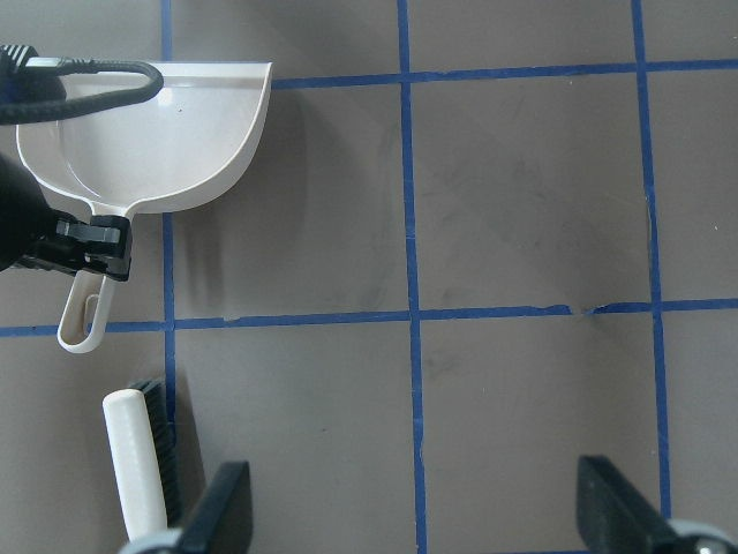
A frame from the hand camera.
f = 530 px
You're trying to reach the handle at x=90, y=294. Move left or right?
Left!
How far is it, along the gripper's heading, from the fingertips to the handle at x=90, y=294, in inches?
Around 10.6 in to go.
